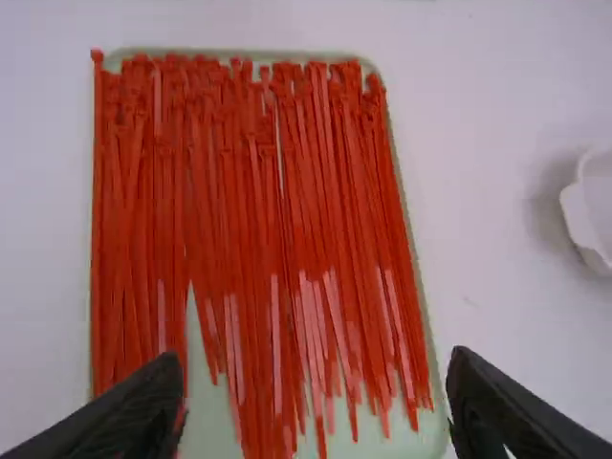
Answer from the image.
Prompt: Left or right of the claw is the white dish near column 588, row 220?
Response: right

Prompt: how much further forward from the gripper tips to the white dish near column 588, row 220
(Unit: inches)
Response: 9.3 inches

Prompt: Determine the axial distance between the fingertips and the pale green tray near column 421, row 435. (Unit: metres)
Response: 0.126 metres

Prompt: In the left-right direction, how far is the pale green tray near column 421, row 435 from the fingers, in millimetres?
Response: right 86 millimetres

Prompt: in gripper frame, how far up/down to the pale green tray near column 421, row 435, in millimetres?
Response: down 205 millimetres

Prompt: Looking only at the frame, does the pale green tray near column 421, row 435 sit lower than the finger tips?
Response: yes

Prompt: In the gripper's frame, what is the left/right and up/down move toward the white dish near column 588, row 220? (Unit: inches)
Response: right 9.8 inches / down 2.6 inches

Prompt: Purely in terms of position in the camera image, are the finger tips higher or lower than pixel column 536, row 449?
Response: higher

